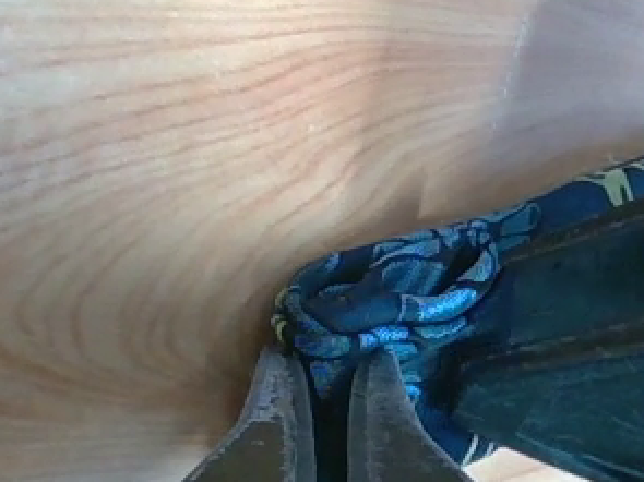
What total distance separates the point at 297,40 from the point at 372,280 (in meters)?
0.039

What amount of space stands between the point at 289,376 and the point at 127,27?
5.0 centimetres

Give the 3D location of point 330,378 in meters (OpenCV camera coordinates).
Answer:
(0.001, 0.018, 0.126)

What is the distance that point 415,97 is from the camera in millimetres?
163

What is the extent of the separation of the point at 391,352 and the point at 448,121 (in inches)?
1.97

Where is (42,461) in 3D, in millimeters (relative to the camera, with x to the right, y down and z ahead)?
(-37, 29, 126)

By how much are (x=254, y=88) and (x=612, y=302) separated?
0.260 feet

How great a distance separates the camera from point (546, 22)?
0.613ft

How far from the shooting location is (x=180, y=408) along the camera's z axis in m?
0.142

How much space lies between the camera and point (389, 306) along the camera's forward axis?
0.481 ft

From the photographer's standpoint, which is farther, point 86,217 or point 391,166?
point 391,166

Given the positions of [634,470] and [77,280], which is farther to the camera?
[634,470]

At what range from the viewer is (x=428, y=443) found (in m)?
0.102

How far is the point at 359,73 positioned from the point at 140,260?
0.048 m

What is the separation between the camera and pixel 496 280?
166 millimetres

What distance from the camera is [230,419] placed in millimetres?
151

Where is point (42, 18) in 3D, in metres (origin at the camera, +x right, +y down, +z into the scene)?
(-0.032, -0.025, 0.109)

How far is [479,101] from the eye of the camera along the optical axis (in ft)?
0.581

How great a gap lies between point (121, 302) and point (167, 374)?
15mm

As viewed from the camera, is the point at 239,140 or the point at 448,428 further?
the point at 448,428

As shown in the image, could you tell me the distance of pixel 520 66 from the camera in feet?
0.604
